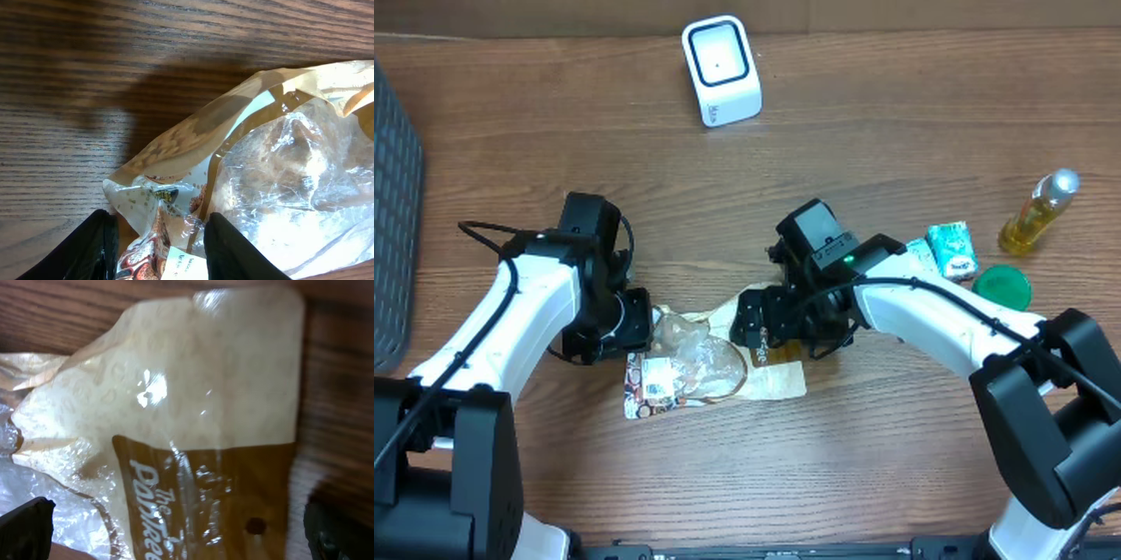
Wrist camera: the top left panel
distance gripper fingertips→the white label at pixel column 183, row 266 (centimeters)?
It's 1.6 centimeters.
